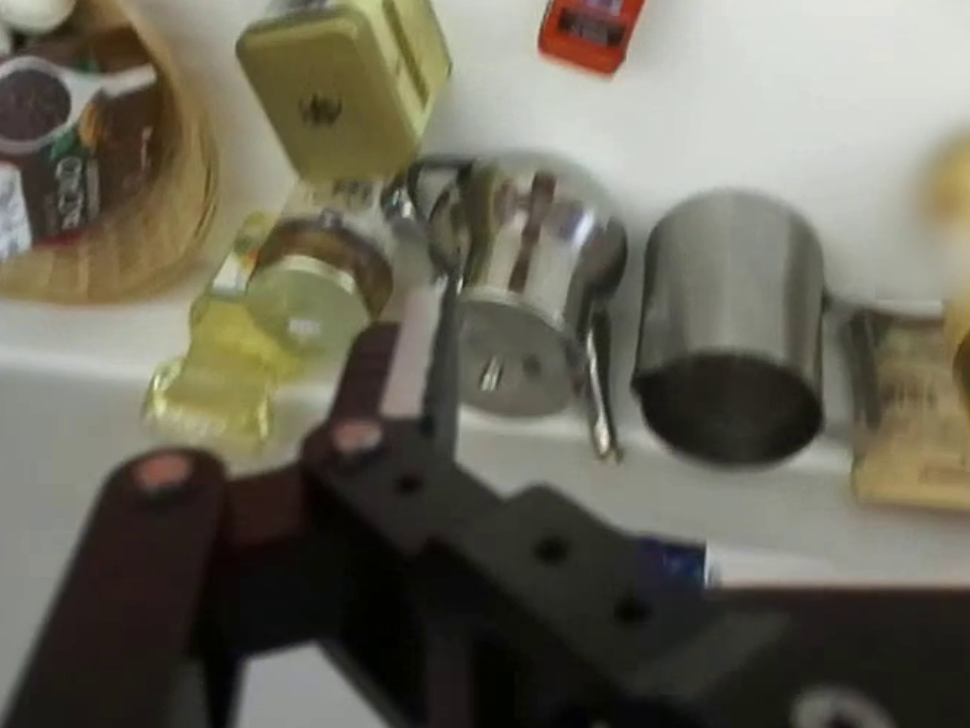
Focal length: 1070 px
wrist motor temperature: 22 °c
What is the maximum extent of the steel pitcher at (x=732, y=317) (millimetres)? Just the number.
155
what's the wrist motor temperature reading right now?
the wrist motor reads 22 °c.
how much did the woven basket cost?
i can't tell what the basket cost from a photo.
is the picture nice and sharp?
no, it's rather blurry overall.
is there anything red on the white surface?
yes, there's a small red item near the top edge.
